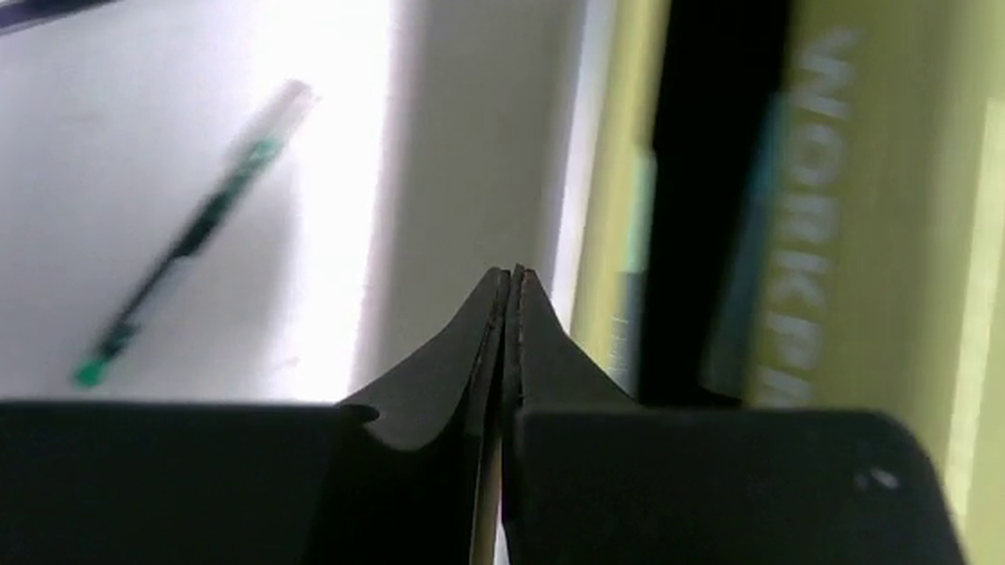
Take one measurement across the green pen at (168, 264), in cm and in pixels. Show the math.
True size ≈ 14.4 cm
Edge pixels: (75, 383), (309, 86)
Size in pixels = √((309 - 75)² + (383 - 86)²) = 378 px
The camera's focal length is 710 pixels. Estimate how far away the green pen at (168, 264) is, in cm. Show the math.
Depth = focal length × true size / size in pixels = 710 × 14.4 / 378 = 27.0 cm
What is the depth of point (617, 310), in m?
0.194
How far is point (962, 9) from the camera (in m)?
0.162
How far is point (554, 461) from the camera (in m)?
0.033
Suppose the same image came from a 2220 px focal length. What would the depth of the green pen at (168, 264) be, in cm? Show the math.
Depth = focal length × true size / size in pixels = 2220 × 14.4 / 378 = 84.6 cm
